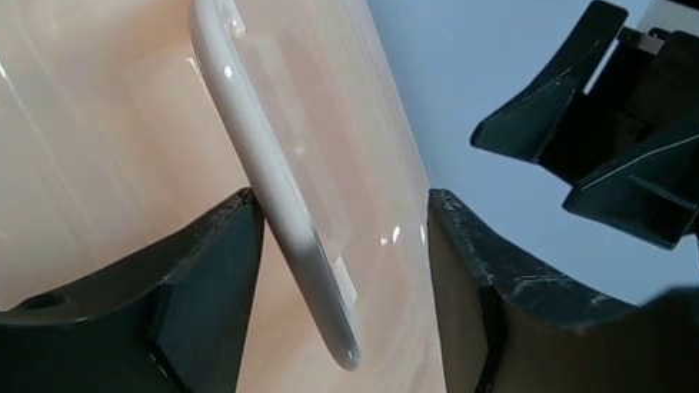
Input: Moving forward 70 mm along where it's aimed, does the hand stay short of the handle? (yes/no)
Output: no
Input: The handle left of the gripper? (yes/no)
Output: yes
